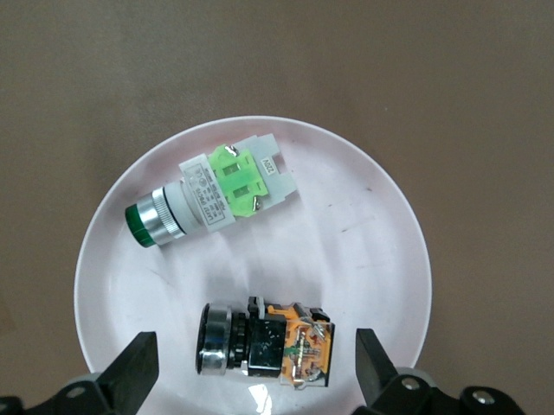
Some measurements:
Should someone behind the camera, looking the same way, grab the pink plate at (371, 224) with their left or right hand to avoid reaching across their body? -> right
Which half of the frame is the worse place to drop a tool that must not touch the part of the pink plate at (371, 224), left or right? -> right
